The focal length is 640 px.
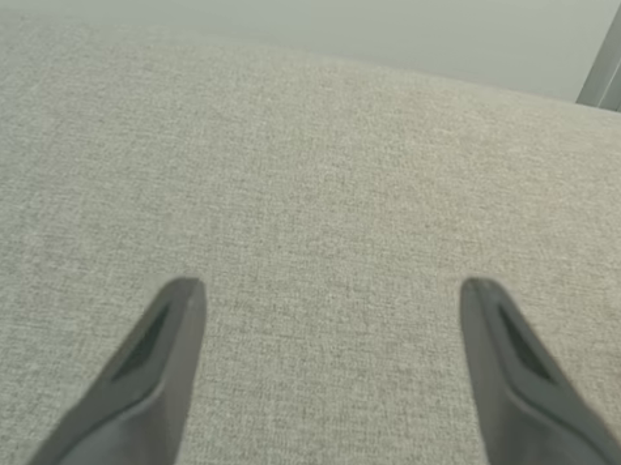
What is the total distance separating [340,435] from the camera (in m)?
0.194

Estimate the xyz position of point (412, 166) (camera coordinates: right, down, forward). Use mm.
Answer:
(52, -33, 322)

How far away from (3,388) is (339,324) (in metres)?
0.111

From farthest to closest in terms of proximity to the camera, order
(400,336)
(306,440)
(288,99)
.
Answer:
1. (288,99)
2. (400,336)
3. (306,440)

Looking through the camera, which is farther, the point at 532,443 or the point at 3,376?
the point at 3,376

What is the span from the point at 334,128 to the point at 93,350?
0.611 feet

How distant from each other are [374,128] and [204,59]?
0.122m

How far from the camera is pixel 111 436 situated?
2.88 inches

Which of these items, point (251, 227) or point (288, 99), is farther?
point (288, 99)

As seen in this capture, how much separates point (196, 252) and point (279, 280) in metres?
0.034

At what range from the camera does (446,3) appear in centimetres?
72.3

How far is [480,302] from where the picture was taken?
9.7cm

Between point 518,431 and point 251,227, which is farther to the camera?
point 251,227

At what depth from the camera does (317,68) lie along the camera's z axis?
1.355 feet

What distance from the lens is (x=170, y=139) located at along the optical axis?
30.9cm

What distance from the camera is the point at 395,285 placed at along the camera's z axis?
0.816ft

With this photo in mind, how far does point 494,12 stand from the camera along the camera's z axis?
72.9cm

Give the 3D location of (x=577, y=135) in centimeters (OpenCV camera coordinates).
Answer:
(16.7, -6.1, 39.8)

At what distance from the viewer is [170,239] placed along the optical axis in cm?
25.0

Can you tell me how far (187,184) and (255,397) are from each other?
0.114 m

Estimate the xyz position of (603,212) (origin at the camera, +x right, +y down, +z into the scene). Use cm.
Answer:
(14.6, -1.0, 31.6)

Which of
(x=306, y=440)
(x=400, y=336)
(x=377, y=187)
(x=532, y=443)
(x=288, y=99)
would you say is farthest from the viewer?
(x=288, y=99)

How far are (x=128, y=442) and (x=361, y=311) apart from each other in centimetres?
16.6
